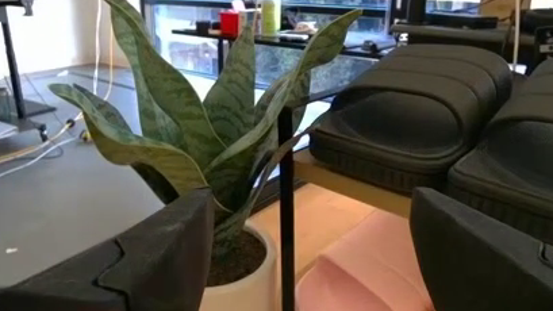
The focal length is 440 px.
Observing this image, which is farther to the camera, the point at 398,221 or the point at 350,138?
the point at 398,221

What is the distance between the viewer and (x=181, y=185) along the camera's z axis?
0.245 meters

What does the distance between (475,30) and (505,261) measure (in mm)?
1167

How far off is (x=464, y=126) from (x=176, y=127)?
0.537 feet

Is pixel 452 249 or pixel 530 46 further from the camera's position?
pixel 530 46

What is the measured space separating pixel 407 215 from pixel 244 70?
134 mm

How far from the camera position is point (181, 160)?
22.4cm

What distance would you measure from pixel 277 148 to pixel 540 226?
142mm

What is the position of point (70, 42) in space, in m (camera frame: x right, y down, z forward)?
(-2.171, -1.194, 4.539)

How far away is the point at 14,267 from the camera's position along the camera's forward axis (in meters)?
1.834

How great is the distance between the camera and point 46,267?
6.069 feet

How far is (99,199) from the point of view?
2.413 metres

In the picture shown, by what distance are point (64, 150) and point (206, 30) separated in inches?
51.39

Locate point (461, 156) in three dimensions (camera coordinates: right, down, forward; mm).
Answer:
(95, 0, 225)

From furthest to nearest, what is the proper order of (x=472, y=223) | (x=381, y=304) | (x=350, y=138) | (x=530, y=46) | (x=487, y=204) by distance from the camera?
(x=530, y=46)
(x=381, y=304)
(x=350, y=138)
(x=487, y=204)
(x=472, y=223)

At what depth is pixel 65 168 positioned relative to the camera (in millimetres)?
2774

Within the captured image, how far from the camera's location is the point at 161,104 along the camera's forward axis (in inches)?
10.14

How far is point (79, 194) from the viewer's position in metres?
2.471

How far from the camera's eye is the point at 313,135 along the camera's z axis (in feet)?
0.815

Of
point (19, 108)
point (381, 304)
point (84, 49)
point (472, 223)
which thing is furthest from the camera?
point (84, 49)

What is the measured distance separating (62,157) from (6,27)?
100.2cm

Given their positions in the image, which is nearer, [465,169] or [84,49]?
[465,169]

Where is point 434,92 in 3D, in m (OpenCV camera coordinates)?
(0.087, -0.035, 0.238)
